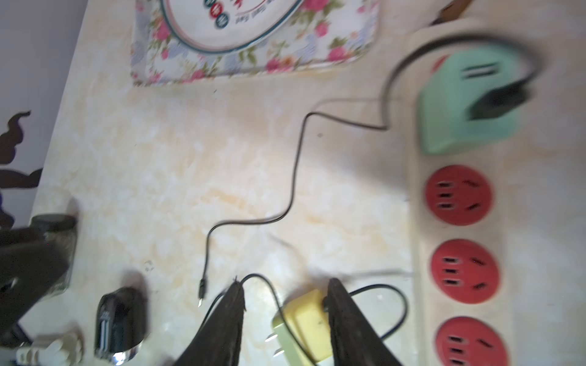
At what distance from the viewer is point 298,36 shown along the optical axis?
0.207m

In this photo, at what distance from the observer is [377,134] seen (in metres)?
0.180

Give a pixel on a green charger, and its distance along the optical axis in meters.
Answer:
[469, 105], 0.092 meters

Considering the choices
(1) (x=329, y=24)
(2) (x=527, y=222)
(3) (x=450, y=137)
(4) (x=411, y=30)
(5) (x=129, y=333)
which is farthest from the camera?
(5) (x=129, y=333)

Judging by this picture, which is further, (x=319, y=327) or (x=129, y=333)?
(x=129, y=333)

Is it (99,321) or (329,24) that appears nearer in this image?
(329,24)

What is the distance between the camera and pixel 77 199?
314mm

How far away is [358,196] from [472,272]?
0.085 meters

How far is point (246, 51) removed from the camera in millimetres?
226

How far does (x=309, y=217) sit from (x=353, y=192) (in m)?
0.046

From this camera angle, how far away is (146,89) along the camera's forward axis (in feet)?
0.914

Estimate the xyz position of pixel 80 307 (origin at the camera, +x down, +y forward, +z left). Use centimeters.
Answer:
(17.8, 29.7, 29.6)

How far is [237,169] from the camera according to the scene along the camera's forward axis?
0.225 meters

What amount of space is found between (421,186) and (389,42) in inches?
4.86

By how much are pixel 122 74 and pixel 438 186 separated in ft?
1.314

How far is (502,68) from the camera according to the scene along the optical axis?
0.297ft

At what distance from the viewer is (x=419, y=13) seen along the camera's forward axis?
17.5 centimetres

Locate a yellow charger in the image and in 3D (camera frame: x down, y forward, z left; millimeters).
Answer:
(304, 323), at (112, 167, -16)

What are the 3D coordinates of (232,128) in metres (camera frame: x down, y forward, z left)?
(-0.049, 0.230, 0.059)
